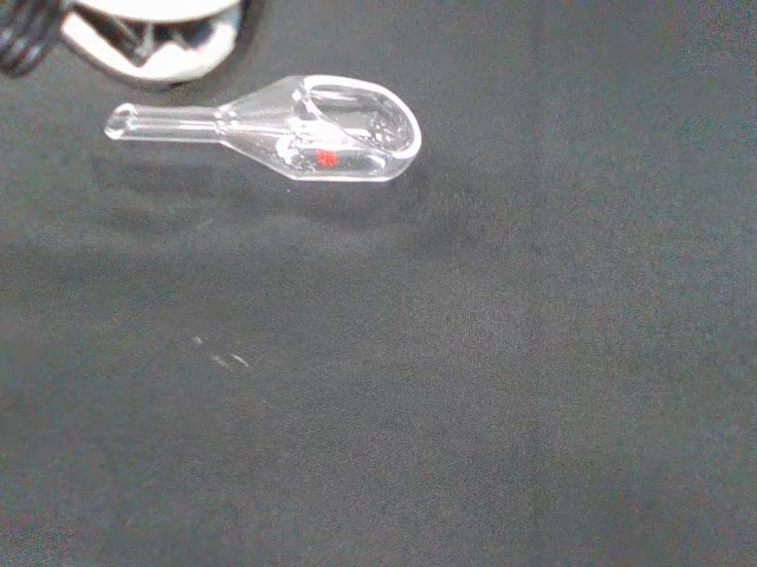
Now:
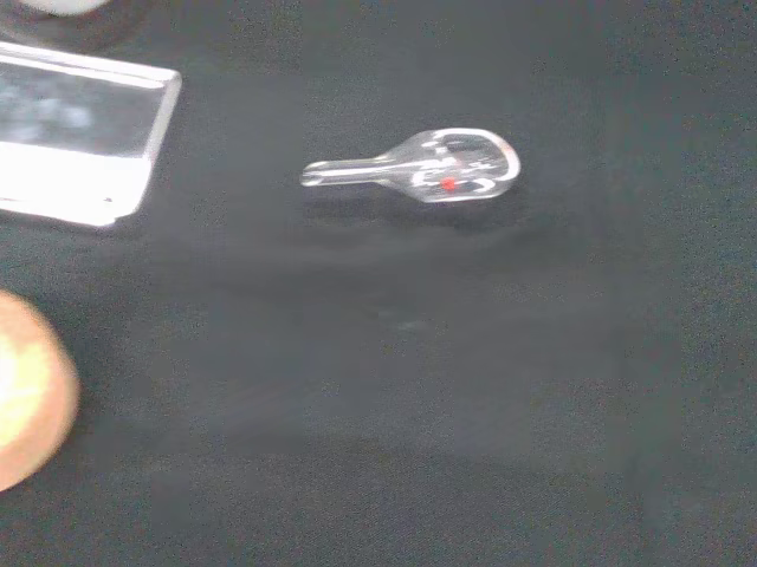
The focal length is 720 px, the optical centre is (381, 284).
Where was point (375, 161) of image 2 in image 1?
[216, 112]
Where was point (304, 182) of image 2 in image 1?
[109, 132]
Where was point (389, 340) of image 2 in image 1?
[201, 380]
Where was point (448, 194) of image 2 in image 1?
[325, 171]
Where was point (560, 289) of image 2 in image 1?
[463, 319]
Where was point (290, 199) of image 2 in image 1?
[86, 155]
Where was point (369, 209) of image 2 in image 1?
[205, 182]
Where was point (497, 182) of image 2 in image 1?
[394, 160]
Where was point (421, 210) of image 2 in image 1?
[284, 191]
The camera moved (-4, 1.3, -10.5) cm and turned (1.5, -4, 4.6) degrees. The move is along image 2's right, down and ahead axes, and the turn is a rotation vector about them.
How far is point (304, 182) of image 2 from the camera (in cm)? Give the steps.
Match in image 1: (109, 132)
Lens distortion: small
With the camera's turn undone = (109, 132) rotated by (-1.5, 4, -4.6) degrees = (156, 175)
Shift in x = 156 - 304 = -148 px
Pixels from centre = 156 - 381 = -225 px
Depth = (focal length × move right - pixels from centre × move ahead) / shift = (720 × (-4) - (-225) × (-10.5)) / (-148) = (-2880 - 2362.5) / (-148) = -5242.5 / (-148) = 35.4 cm
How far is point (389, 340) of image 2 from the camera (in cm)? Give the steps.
Match in image 1: (201, 380)
Lens distortion: small
With the camera's turn undone = (201, 380) rotated by (-1.5, 4, -4.6) degrees = (262, 410)
Shift in x = 262 - 389 = -127 px
Pixels from centre = 262 - 381 = -119 px
Depth = (focal length × move right - pixels from centre × move ahead) / shift = (720 × (-4) - (-119) × (-10.5)) / (-127) = (-2880 - 1249.5) / (-127) = -4129.5 / (-127) = 32.5 cm
